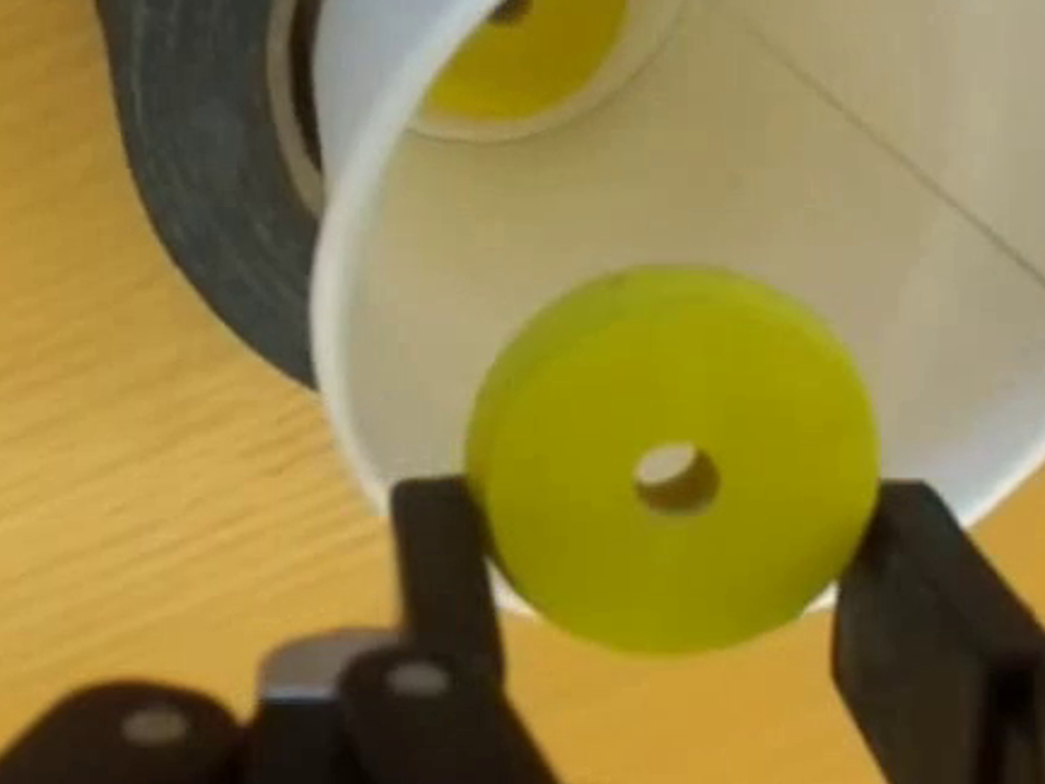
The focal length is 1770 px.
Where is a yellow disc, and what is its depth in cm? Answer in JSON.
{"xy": [667, 418], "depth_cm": 14.8}
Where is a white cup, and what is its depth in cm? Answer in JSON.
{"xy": [872, 121], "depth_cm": 22.1}
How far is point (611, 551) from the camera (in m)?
0.151
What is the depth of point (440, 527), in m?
0.153
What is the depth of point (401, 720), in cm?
12.0
